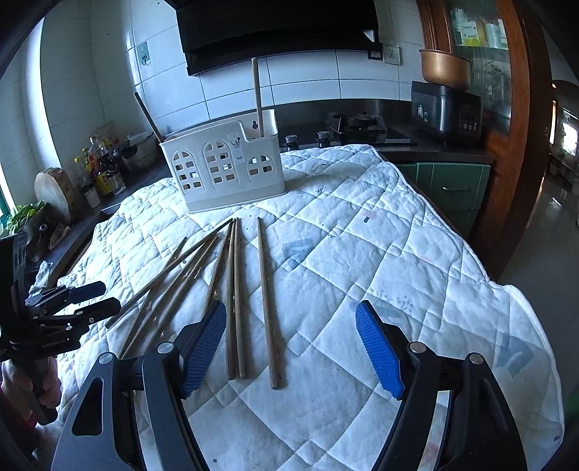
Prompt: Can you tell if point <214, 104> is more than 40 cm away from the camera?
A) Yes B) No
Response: A)

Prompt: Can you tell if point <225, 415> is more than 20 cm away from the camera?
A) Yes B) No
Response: B)

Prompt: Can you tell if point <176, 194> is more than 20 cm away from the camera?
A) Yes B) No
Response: A)

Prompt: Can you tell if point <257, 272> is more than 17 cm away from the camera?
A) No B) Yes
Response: B)

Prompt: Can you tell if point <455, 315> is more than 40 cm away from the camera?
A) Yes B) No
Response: B)

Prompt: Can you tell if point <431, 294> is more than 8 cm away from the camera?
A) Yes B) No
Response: A)

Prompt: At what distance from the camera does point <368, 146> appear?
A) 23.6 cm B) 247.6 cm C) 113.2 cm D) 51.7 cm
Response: D)

